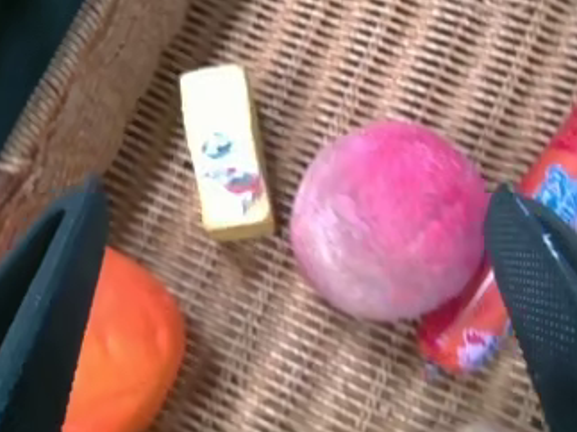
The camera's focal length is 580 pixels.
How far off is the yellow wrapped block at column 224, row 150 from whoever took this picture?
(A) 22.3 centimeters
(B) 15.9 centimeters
A
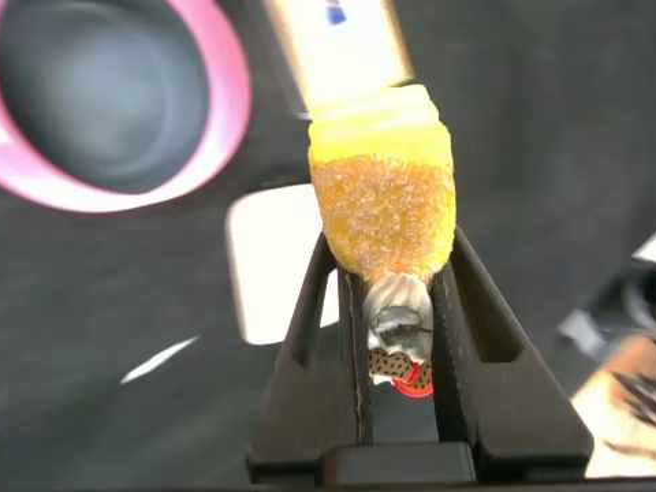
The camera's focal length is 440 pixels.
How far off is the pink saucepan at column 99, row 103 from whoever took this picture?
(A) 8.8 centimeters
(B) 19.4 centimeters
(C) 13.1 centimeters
B
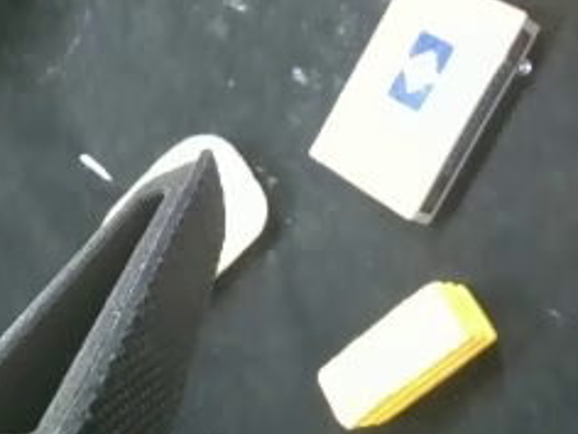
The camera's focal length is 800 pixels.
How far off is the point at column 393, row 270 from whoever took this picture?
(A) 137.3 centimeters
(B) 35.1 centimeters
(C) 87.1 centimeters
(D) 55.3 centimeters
B
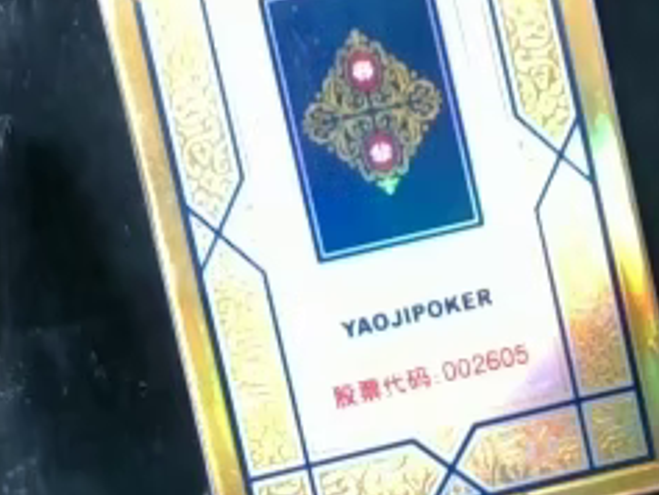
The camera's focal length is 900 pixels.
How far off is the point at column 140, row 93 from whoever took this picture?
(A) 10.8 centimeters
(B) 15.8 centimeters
A
